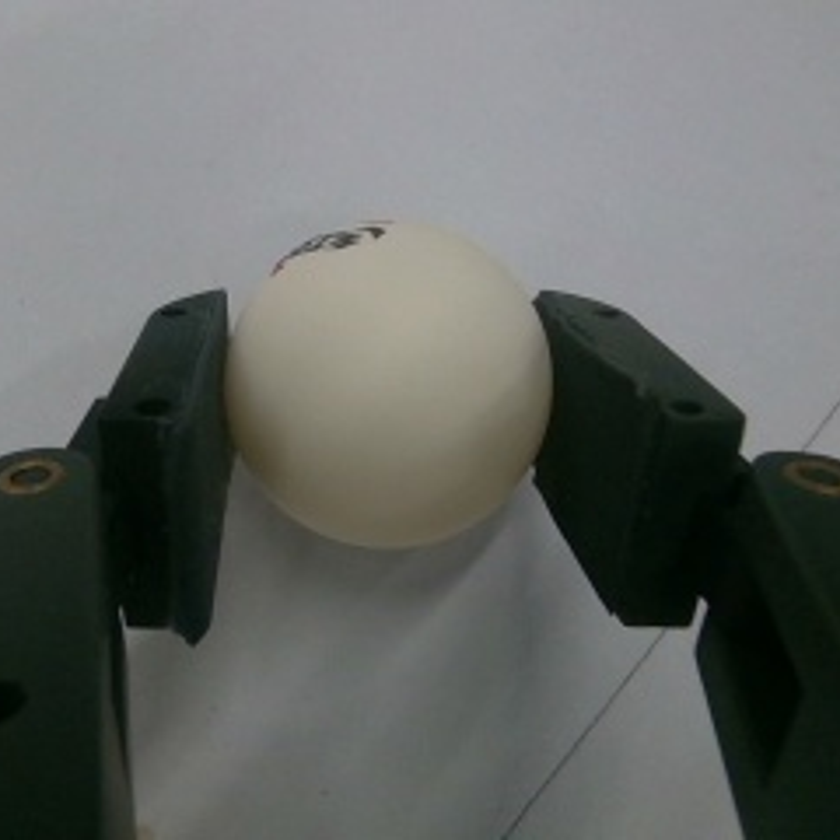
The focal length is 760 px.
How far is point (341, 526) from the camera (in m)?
0.089
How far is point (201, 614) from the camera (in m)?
0.085
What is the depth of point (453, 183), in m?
0.126
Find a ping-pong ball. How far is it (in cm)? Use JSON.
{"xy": [386, 376], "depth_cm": 8.4}
